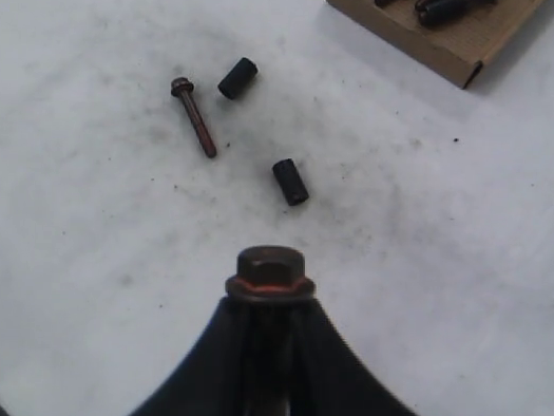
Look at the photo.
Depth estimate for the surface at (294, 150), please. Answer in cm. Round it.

Approximately 42 centimetres.

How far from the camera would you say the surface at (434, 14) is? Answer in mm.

Around 435 millimetres.

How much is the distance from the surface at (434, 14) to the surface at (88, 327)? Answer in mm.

About 374 millimetres, straight-line.

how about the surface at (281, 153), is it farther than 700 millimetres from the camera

No

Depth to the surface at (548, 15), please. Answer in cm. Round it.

I'd say 45 centimetres.

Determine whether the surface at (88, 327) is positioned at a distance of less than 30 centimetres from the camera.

No

